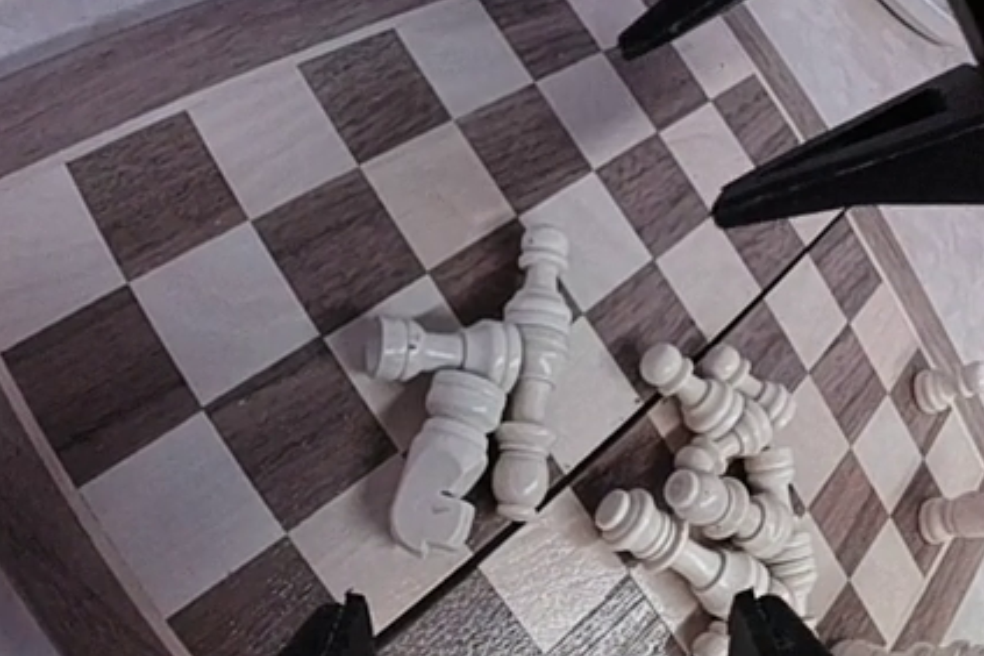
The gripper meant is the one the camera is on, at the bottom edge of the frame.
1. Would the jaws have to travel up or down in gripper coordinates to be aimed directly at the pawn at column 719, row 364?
down
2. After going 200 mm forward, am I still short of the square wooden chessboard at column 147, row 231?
nope
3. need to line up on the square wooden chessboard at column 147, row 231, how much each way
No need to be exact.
83 mm left / 18 mm up
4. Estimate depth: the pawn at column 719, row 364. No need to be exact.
around 213 mm
